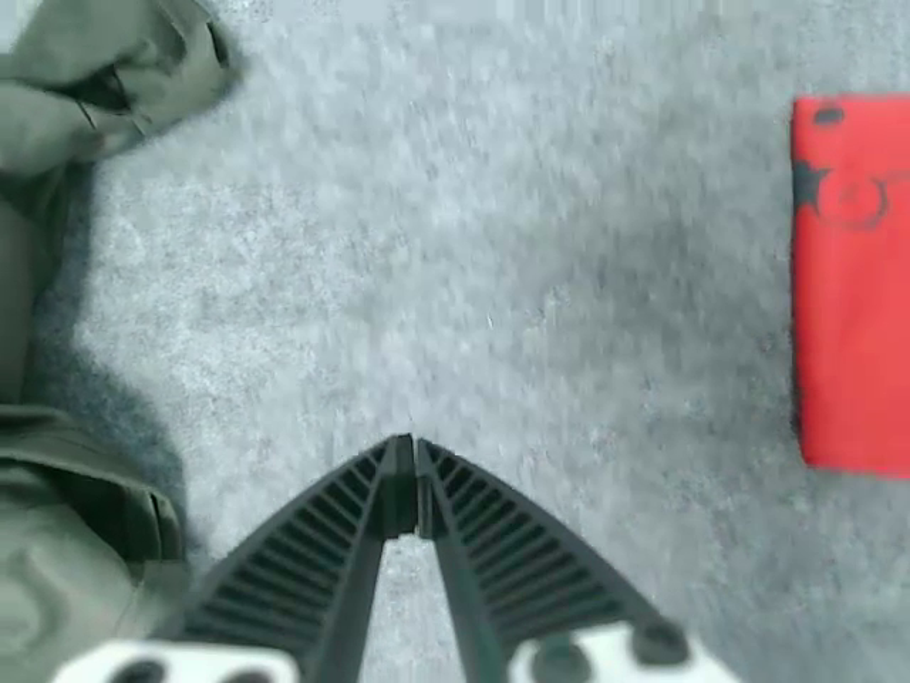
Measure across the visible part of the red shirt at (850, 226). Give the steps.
True size ≈ 12.4 cm
Edges: (850, 94), (850, 471)
Size in the image = 471 − 94 = 377 px
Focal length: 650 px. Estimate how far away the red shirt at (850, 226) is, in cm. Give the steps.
Distance = focal length × true size ÷ size in the image = 650 × 12.4 ÷ 377 = 21.4 cm
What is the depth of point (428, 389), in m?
0.239
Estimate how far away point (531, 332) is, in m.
0.236
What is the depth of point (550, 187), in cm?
23.3
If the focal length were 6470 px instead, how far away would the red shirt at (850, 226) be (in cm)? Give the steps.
Distance = focal length × true size ÷ size in the image = 6470 × 12.4 ÷ 377 = 212.8 cm
